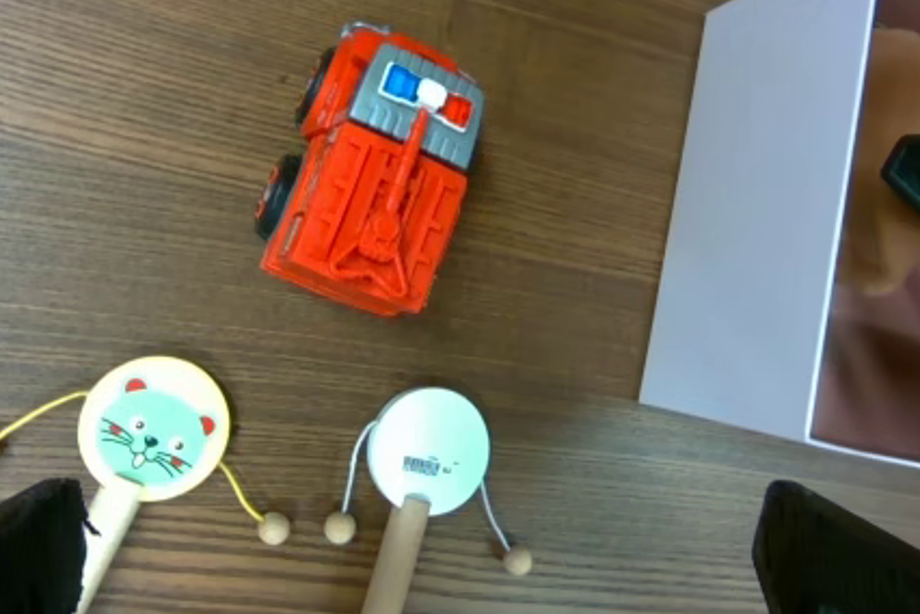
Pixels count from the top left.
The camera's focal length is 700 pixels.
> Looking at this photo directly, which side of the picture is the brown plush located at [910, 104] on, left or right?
right
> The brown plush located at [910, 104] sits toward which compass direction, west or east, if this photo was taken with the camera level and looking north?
east
